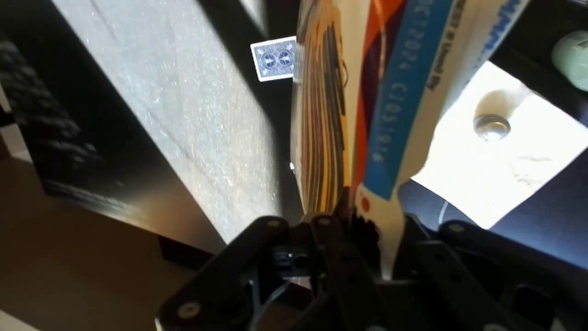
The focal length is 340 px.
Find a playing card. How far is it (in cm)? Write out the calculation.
Pixel: (272, 52)
Edge pixels: (272, 40), (278, 78)
Apparent size = √((278 - 272)² + (78 - 40)²) = 38 px
Actual size ≈ 6.4 cm
Depth = focal length × actual size / apparent size = 340 × 6.4 / 38 = 57.3 cm
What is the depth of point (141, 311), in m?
1.331
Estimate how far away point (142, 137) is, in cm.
80.6
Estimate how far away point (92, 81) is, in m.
0.780
